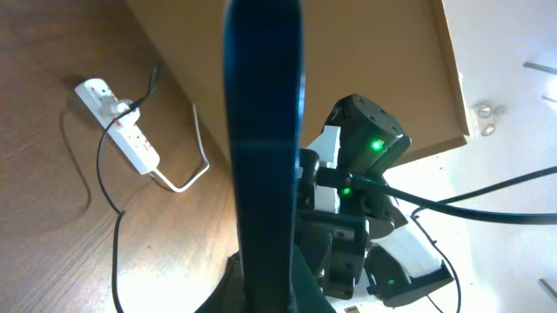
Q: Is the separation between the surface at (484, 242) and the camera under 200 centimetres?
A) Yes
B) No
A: B) No
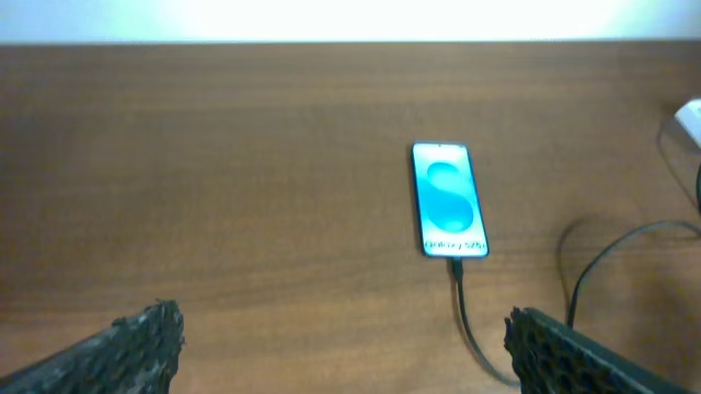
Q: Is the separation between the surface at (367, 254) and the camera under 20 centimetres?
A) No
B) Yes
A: A) No
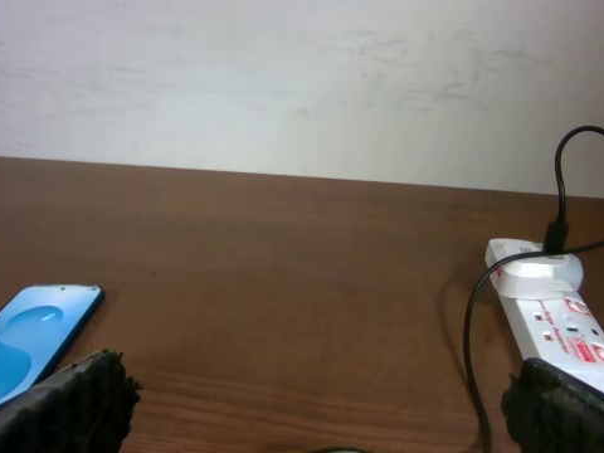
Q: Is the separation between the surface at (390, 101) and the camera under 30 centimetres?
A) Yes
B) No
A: B) No
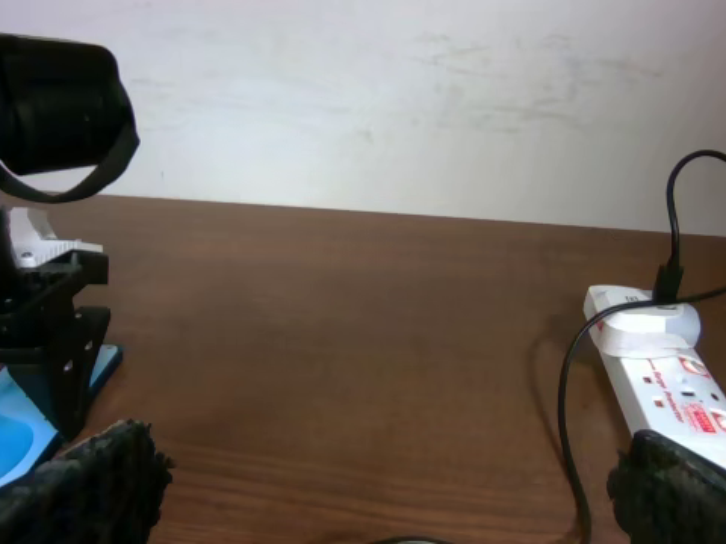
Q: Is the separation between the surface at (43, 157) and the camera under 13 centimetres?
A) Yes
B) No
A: B) No
